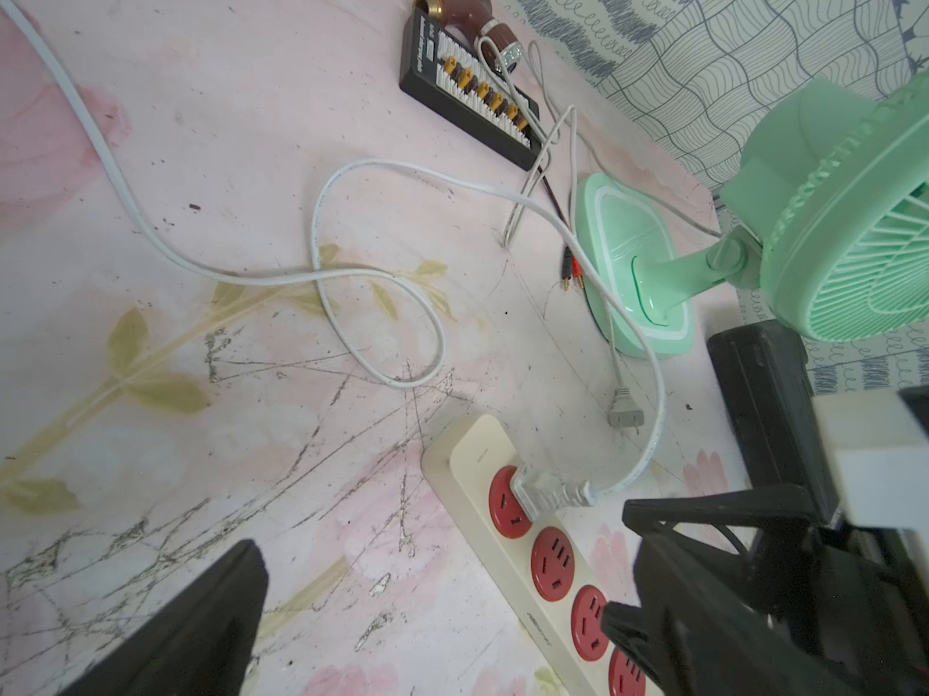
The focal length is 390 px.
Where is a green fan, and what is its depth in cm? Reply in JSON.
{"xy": [871, 192], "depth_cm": 22.3}
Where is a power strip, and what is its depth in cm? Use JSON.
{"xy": [468, 460], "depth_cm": 21.6}
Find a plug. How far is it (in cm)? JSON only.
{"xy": [623, 416], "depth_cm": 35.4}
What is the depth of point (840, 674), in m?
0.129
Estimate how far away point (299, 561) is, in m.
0.183
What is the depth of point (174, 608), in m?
0.072
